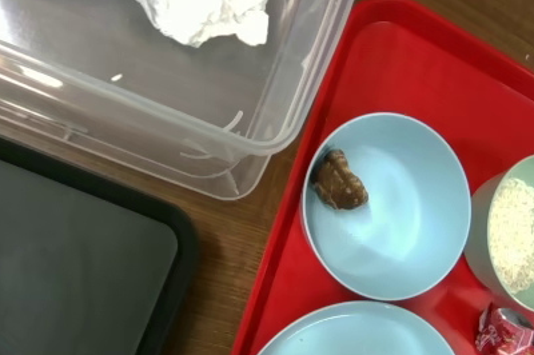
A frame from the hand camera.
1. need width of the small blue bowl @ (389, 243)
0.115 m
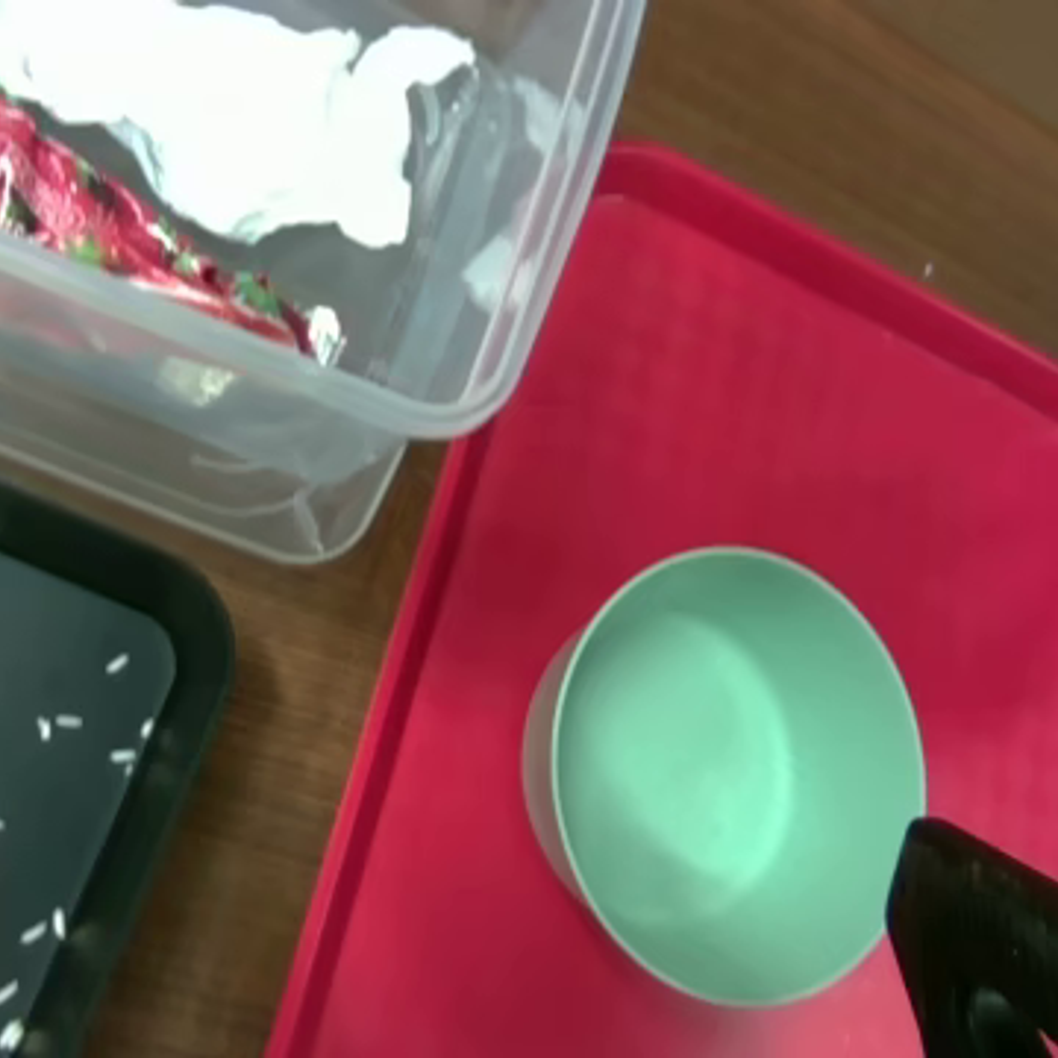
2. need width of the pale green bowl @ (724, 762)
0.116 m
